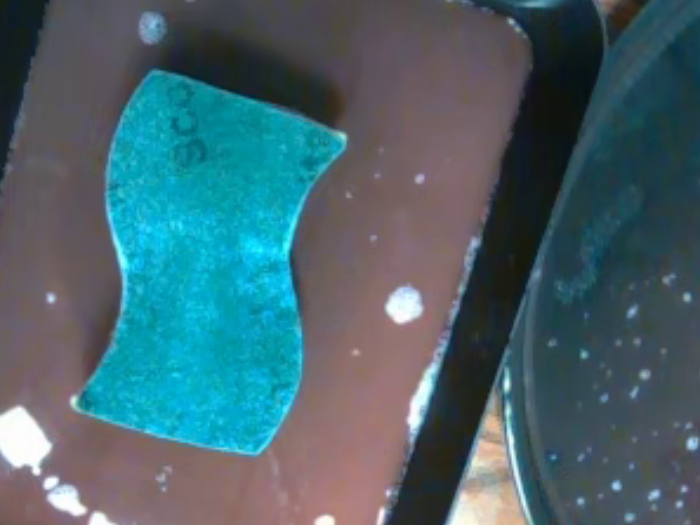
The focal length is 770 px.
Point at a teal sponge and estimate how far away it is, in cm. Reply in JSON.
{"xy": [206, 267], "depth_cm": 25.1}
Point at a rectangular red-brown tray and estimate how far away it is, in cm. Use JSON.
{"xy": [486, 184], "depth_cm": 28.9}
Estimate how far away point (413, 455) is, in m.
0.305
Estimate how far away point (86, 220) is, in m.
0.268
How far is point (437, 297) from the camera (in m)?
0.295
